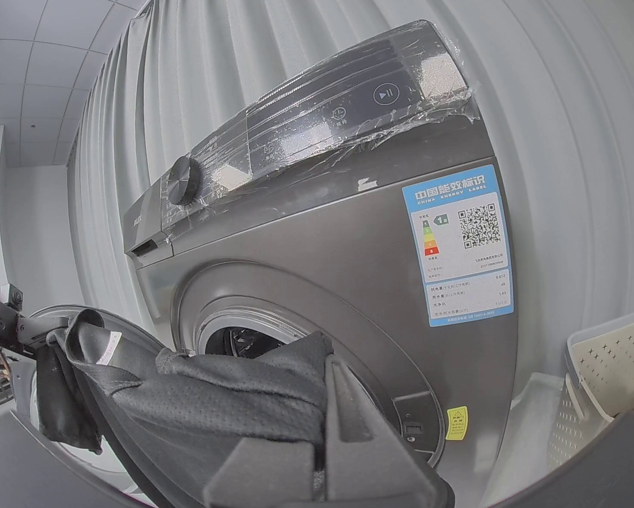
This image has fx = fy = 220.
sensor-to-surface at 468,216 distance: 13.7 centimeters.
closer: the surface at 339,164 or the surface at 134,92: The surface at 339,164.
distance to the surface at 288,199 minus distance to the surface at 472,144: 6.7 centimeters.
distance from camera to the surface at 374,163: 15.4 centimeters.
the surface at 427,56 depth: 11.5 centimeters.
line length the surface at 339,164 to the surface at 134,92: 177.5 centimeters.
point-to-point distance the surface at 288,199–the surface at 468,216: 14.3 centimeters.
